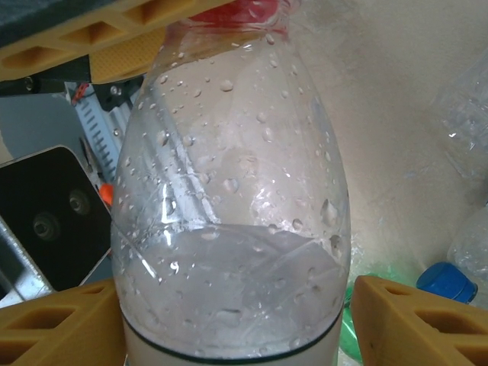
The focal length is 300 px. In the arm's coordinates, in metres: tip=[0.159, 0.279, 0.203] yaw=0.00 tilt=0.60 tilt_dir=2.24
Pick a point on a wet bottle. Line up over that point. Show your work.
Wet bottle: pixel (231, 244)
Spot straight below the gripper: (244, 289)
Offset right in the image ~ 0.010 m (measured in the arm's xy plane; from this camera angle, the point appears left of the landing spot)
Offset up in the image ~ 0.021 m
Image right, in the arm's axes = (cos(yaw), sin(yaw)) = (cos(0.00), sin(0.00)) = (1.000, 0.000)
Image up, in the arm's axes = (-sin(yaw), cos(yaw)) = (0.000, 1.000)
Move = offset right * image right + offset up * image up = 0.010 * (1.000, 0.000) + 0.021 * (0.000, 1.000) = (0.010, 0.021) m
New position = tip + move = (0.159, 0.279) + (0.010, 0.021) = (0.169, 0.300) m
Distance to move = sqrt(0.010**2 + 0.021**2) = 0.023 m
Lined up before moving (within 0.02 m)? 0.023 >= 0.02, so no
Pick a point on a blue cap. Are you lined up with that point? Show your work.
Blue cap: pixel (443, 280)
Spot straight below the gripper: (244, 289)
Offset right in the image ~ 0.081 m
Offset up in the image ~ -0.034 m (measured in the arm's xy plane; from this camera angle, the point appears above the landing spot)
Image right, in the arm's axes = (cos(yaw), sin(yaw)) = (cos(0.00), sin(0.00)) = (1.000, 0.000)
Image up, in the arm's axes = (-sin(yaw), cos(yaw)) = (0.000, 1.000)
Move = offset right * image right + offset up * image up = 0.081 * (1.000, 0.000) + (-0.034) * (0.000, 1.000) = (0.081, -0.034) m
New position = tip + move = (0.159, 0.279) + (0.081, -0.034) = (0.240, 0.245) m
Distance to move = sqrt(0.081**2 + (-0.034)**2) = 0.088 m
Lined up (within 0.02 m)? 0.088 >= 0.02, so no
